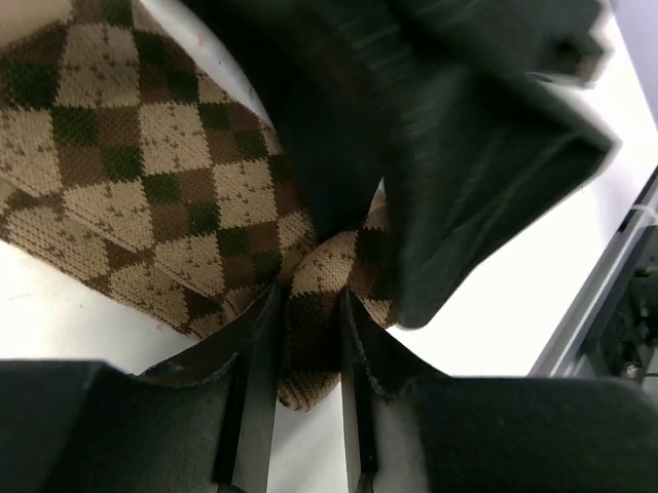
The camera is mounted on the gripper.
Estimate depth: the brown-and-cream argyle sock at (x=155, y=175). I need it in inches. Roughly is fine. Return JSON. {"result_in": 6}
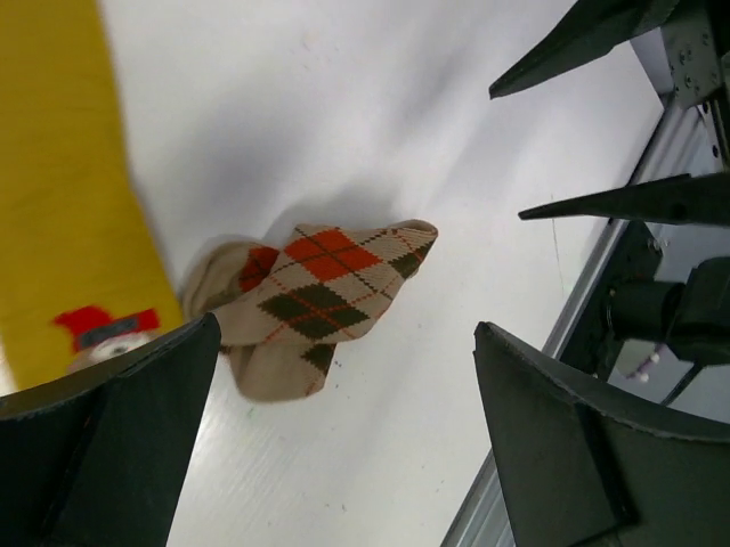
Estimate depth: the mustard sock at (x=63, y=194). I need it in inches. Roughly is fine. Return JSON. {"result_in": 9}
